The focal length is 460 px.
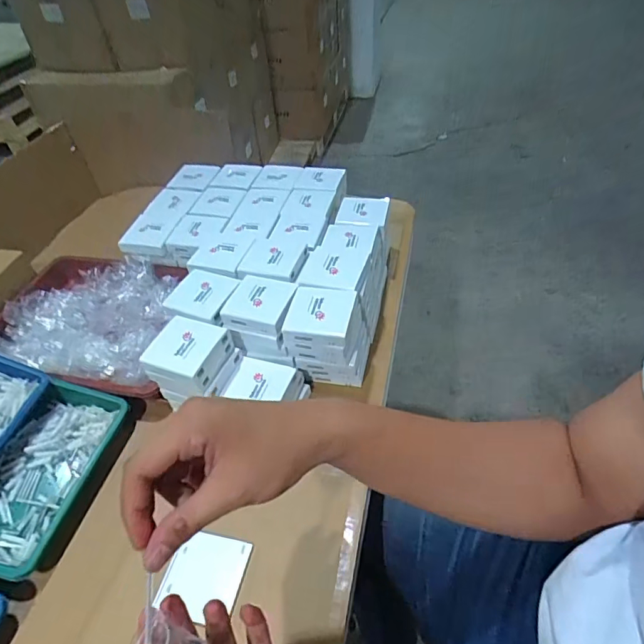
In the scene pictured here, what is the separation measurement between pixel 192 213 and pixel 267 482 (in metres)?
0.642

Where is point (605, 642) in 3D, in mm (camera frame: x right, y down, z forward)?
(175, 198, 286)

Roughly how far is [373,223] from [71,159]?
69.5 centimetres

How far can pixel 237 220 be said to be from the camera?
0.803 meters

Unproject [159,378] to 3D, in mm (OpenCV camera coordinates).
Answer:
(-211, 74, 600)

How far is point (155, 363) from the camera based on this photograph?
579mm

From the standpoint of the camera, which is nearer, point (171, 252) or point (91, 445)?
point (91, 445)

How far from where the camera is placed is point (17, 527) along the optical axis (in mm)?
553

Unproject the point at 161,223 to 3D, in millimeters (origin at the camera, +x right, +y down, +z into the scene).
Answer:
(-283, -173, 814)

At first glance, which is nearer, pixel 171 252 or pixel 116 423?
pixel 116 423

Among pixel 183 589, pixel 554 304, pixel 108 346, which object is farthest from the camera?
pixel 554 304

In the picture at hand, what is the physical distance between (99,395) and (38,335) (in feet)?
0.551

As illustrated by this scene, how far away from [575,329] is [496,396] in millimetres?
566

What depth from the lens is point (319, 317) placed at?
1.980ft

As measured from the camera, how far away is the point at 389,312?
2.562 ft

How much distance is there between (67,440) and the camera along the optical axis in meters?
0.621

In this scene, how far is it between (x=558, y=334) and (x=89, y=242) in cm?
168.6

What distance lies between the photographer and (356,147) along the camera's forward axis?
277.3 cm

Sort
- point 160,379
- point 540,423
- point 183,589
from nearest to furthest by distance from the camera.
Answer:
point 540,423 → point 183,589 → point 160,379

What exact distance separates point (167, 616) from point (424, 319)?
1508 millimetres

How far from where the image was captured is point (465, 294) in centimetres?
176.1

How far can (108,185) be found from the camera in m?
1.182

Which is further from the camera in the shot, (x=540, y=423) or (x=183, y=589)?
(x=183, y=589)
